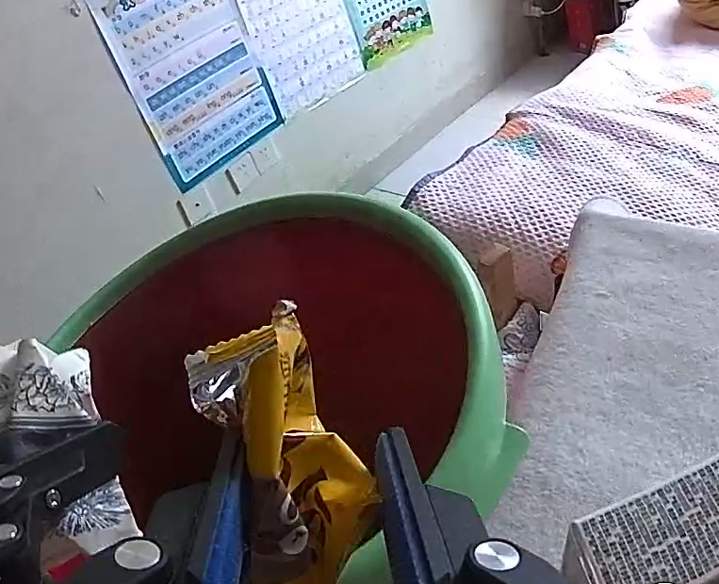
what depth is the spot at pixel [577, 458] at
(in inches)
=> 8.7
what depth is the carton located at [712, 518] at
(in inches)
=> 5.5
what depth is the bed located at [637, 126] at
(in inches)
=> 39.5
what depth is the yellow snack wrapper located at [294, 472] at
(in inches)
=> 4.2
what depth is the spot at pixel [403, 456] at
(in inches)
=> 4.1
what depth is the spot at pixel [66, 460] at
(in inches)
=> 5.8
